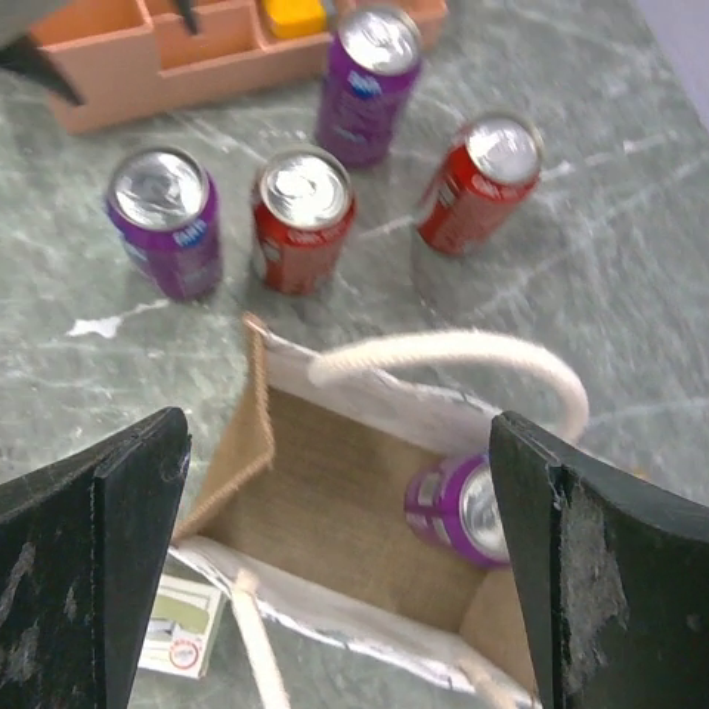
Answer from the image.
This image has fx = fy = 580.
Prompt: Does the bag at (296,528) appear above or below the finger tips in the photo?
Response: Below.

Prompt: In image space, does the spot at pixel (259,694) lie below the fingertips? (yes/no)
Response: Yes.

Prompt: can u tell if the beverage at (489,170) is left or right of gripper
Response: Right.

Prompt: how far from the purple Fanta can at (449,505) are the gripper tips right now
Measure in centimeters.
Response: 19.5 centimeters.

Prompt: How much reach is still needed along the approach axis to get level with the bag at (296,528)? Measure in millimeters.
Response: 81 millimeters.

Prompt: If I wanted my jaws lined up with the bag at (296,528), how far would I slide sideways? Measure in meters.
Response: 0.043 meters to the left.

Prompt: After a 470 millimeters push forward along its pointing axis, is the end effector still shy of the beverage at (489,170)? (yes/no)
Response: No.

